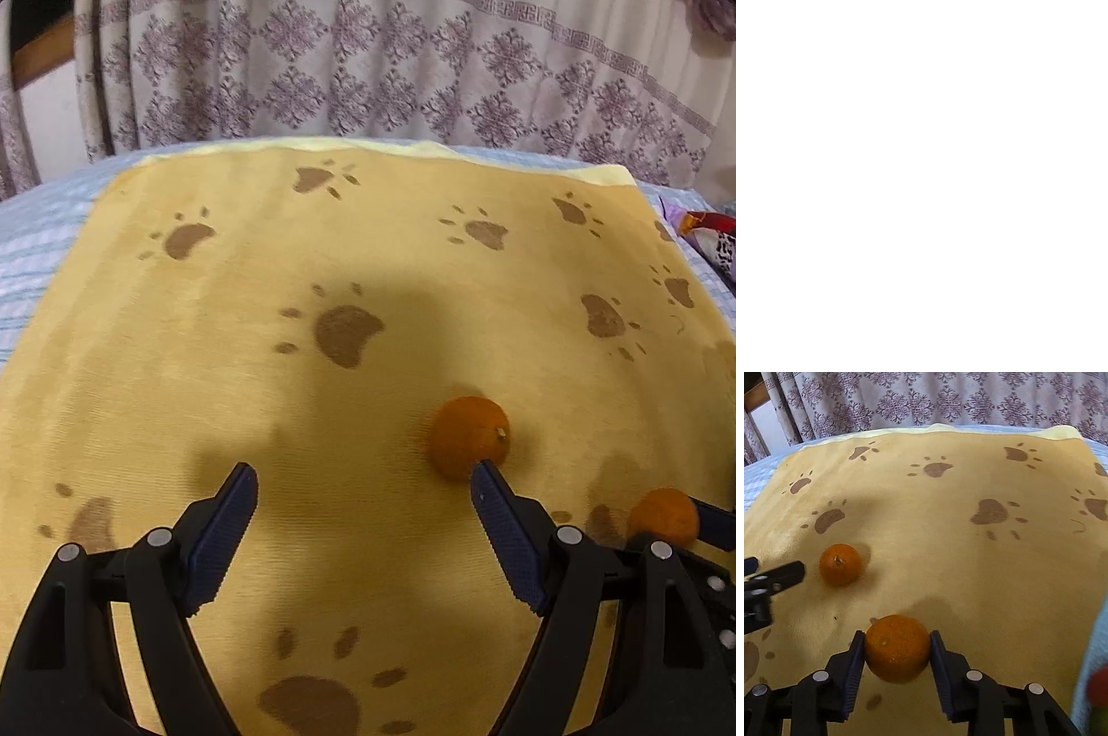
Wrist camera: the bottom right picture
To grasp the held orange near (897, 653), what opening width is needed?
[A] 18 millimeters
[B] 35 millimeters
[B]

How far back from the lens is the yellow paw-print blanket near (932, 573)?
[A] 353 millimeters
[B] 83 millimeters
[C] 171 millimeters
[C]

From this vantage point, how far off is the held orange near (897, 653)?
[A] 48 millimeters
[B] 421 millimeters
[C] 99 millimeters
[D] 205 millimeters
[C]

